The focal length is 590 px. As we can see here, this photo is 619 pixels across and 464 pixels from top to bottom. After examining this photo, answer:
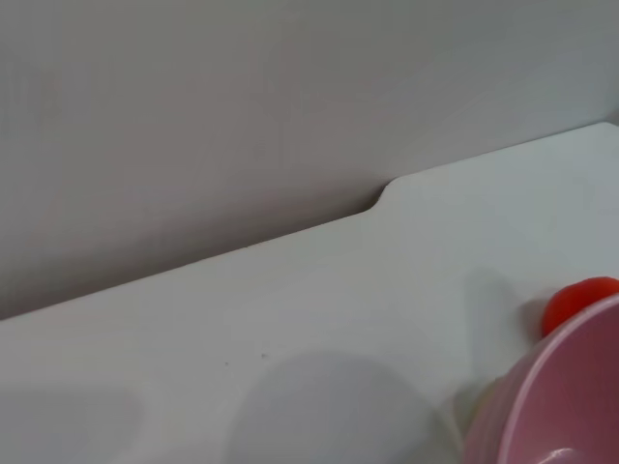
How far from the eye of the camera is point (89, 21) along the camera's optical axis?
0.810 feet

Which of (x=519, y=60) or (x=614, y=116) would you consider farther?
(x=614, y=116)

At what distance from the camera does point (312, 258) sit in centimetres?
43.2

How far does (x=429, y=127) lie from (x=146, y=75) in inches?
10.58

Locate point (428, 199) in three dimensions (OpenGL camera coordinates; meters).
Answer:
(0.111, 0.031, -0.519)

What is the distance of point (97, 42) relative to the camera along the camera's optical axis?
0.256m

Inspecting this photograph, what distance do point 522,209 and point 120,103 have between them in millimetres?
395

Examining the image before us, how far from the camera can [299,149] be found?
404mm

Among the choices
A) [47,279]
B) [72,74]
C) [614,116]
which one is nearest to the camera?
[72,74]

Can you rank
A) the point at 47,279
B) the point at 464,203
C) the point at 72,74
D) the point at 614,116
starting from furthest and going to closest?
the point at 614,116, the point at 464,203, the point at 47,279, the point at 72,74

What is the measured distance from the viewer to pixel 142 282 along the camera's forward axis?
37.5 cm

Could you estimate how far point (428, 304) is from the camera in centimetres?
43.6

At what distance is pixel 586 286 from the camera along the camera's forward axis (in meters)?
0.436

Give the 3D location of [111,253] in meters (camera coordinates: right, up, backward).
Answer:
(-0.122, -0.012, -0.377)

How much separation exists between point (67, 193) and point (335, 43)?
0.560 ft

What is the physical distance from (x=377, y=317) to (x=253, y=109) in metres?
0.169

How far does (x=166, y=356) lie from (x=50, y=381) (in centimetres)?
6.2

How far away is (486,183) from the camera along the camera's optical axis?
1.842 feet

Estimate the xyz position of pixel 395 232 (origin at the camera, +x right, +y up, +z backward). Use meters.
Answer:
(0.075, 0.002, -0.477)

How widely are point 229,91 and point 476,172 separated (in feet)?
1.053

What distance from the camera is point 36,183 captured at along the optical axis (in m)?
0.299

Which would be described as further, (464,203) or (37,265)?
(464,203)

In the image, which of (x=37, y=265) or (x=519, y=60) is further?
(x=519, y=60)
